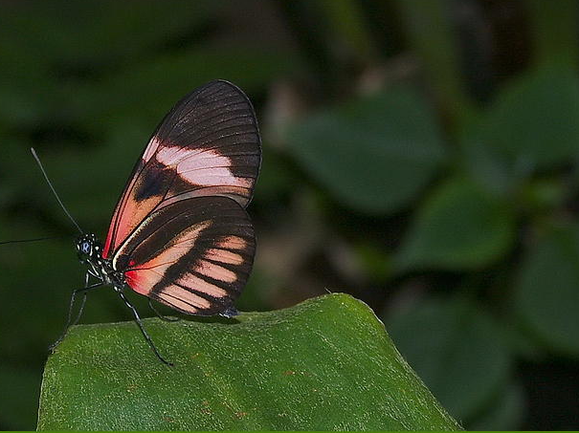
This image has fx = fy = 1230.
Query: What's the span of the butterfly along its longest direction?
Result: 4.3 centimetres
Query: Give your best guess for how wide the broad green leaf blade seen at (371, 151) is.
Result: 3.2 centimetres
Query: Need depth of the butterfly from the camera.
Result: 20.5 centimetres
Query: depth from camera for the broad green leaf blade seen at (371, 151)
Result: 33.3 centimetres
